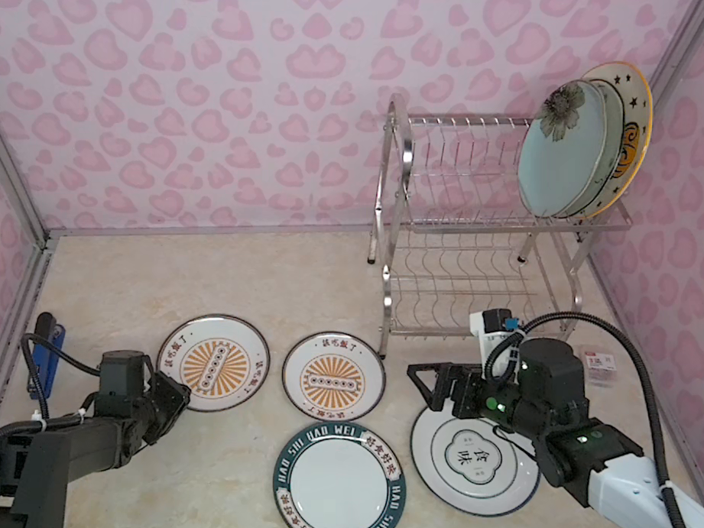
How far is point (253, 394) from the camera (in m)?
0.959
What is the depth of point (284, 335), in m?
1.059
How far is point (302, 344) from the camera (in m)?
1.030
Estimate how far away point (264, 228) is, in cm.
124.8
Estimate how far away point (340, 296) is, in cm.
111.5
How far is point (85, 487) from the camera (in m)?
0.886
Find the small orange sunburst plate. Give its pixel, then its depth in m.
(336, 376), 0.998 m
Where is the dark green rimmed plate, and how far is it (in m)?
(337, 489), 0.868 m
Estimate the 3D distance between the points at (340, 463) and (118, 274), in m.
0.589
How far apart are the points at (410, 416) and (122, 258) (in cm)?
65.9
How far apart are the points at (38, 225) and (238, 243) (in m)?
0.435
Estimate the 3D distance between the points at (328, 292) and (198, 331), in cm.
26.6
